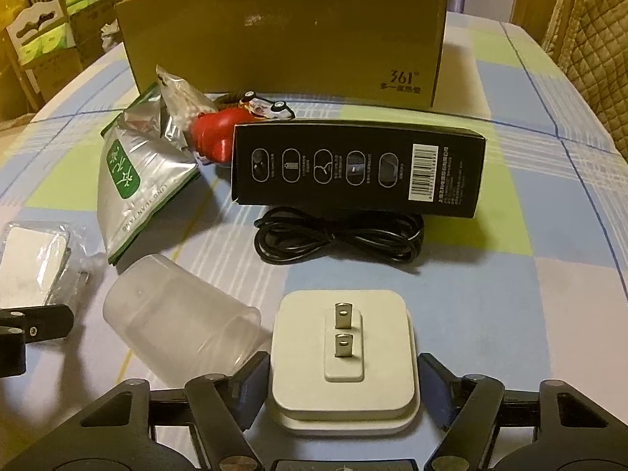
### The black box at column 359, row 169 width?
Options: 4.3 cm | 9.2 cm
4.3 cm

### Give me the range from the camera to the white plug adapter.
Options: 5.9 cm | 12.0 cm
12.0 cm

### Estimate the distance that separates the black box at column 359, row 169 and the frosted plastic cup at column 181, row 322.
Options: 19.3 cm | 11.1 cm
11.1 cm

